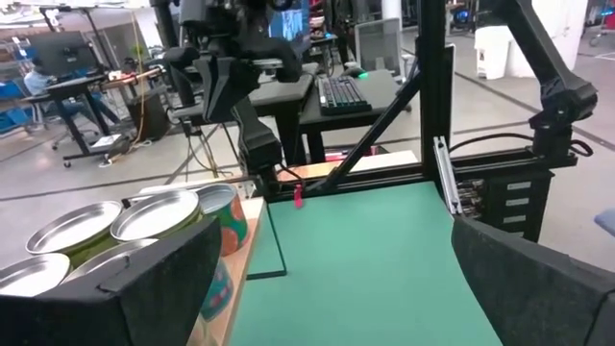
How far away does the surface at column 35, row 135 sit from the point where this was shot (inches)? approx. 189.0 inches
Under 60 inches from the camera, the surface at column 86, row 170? no
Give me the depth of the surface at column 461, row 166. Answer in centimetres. approx. 67.8 centimetres
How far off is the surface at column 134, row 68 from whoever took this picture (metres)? approx. 4.778 metres
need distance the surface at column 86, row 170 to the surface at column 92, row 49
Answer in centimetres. approx. 160.4 centimetres
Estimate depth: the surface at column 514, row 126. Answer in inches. approx. 115.2 inches
